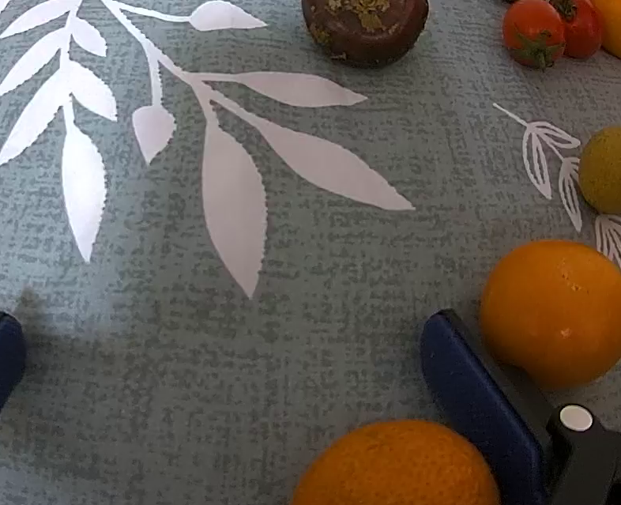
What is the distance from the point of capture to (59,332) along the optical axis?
0.346 feet

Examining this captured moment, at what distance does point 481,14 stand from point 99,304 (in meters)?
0.186

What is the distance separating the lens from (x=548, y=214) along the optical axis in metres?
0.140

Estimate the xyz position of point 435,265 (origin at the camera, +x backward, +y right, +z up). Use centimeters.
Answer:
(-12.8, 3.4, -0.4)

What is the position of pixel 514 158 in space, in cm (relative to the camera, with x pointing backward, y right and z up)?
(-14.8, 6.8, 2.8)

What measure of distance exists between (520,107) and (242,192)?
0.106 metres

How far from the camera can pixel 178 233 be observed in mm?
122

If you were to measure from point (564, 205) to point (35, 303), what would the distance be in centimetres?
15.7

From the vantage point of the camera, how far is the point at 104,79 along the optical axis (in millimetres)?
144

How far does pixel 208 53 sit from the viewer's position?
0.154 meters

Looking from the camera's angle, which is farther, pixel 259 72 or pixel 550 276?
pixel 259 72

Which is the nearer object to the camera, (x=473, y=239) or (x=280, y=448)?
(x=280, y=448)

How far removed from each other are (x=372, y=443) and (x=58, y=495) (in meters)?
0.068

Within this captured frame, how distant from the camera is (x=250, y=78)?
5.90 inches

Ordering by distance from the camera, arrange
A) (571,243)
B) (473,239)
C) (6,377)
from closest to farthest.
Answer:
(6,377), (571,243), (473,239)

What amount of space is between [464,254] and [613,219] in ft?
0.206

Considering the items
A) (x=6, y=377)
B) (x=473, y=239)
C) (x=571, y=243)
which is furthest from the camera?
(x=473, y=239)

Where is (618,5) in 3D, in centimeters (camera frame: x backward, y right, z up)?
(-16.6, 14.5, 10.0)

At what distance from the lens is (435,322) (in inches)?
4.26

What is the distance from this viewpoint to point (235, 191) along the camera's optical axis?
0.130m

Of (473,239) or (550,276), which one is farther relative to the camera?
(473,239)

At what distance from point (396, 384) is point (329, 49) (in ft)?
0.351

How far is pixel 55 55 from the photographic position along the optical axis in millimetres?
146
